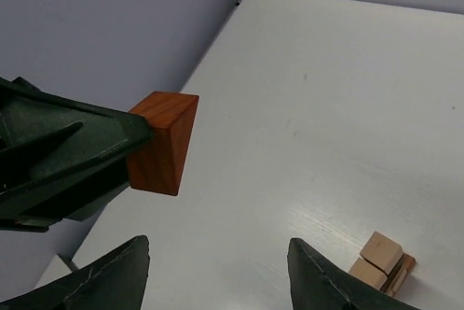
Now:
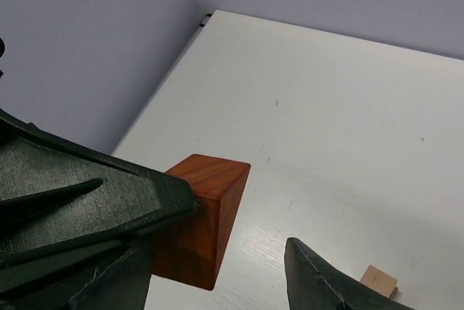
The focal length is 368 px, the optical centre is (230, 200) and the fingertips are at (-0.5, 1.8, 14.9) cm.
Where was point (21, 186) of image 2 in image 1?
[24, 134]
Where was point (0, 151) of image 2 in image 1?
[3, 109]
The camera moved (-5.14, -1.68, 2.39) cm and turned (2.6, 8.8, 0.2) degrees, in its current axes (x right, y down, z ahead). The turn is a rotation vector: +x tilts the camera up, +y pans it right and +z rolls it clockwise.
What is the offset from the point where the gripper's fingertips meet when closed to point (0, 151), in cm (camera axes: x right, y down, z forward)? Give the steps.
Match in image 1: (3, 109)
Lens distortion: small
Corrected for the turn = (3, 109) rotated by (-2.6, -8.8, -0.2) degrees = (-81, 118)
Shift in x = -81 - 0 = -81 px
Pixels from centre = -81 - 230 = -311 px
Depth = (focal length × move right - pixels from centre × move ahead) / shift = (368 × (-5.14) - (-311) × 2.39) / (-81) = (-1891.52 - (-743.29)) / (-81) = -1148.23 / (-81) = 14.2 cm
Right of the camera = (x - centre x) × depth / focal length = (0 - 230) × 14.2 / 368 = -8.9 cm
Down from the camera = (y - centre y) × depth / focal length = (151 - 200) × 14.2 / 368 = -1.9 cm
Offset = (right, down, depth) - fingertips = (-8.9, -1.9, 14.2) - (-0.5, 1.8, 14.9) = (-8.4, -3.7, -0.7) cm
Between the fingers? no
